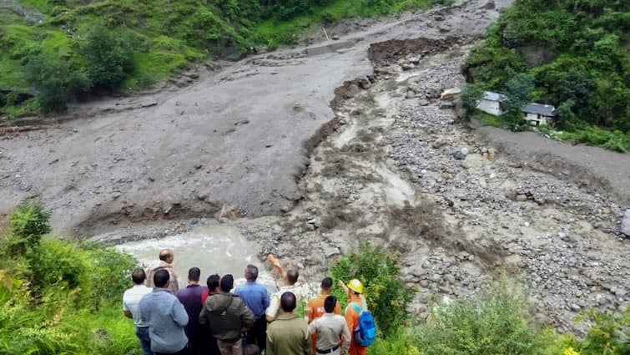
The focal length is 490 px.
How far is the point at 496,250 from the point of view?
1947cm

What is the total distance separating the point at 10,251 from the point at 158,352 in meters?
4.98

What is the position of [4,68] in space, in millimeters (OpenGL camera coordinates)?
(-24858, 8687, -39250)

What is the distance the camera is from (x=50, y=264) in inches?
431

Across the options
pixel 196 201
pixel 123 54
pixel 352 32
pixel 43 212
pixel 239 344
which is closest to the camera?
pixel 239 344

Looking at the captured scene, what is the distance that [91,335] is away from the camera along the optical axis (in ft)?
27.5

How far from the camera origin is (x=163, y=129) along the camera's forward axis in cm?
3086

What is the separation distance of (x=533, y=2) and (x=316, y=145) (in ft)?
61.2

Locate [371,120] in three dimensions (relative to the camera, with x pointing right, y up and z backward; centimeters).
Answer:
(370, 370, -3197)

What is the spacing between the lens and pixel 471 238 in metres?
20.2

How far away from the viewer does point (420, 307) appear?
16812 millimetres

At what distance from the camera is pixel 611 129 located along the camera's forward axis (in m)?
27.0

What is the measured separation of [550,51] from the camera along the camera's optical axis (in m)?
31.3

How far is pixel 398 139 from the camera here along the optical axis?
2900cm

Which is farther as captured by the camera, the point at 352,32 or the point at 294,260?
the point at 352,32

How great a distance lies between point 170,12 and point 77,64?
12.0 metres

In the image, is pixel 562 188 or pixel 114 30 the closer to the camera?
pixel 562 188

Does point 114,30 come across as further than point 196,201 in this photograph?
Yes

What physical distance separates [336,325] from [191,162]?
20282mm

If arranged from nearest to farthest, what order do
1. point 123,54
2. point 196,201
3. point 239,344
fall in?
point 239,344 → point 196,201 → point 123,54

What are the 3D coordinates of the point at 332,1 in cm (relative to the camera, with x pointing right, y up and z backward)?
(205, 2060, -5734)

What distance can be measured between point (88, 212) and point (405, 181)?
15.8m

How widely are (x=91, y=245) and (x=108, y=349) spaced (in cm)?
1219
